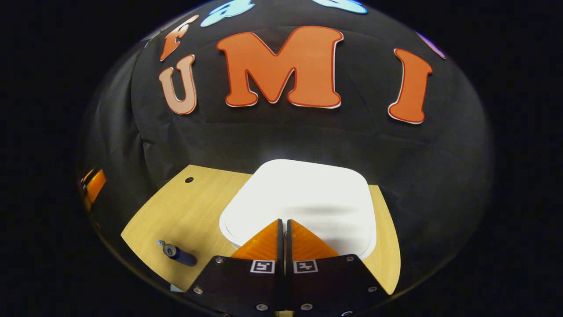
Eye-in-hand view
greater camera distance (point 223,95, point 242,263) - Point 223,95
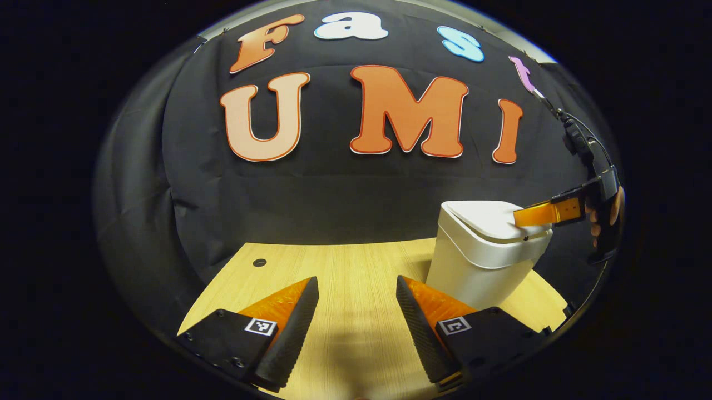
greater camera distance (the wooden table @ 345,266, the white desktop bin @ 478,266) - The wooden table
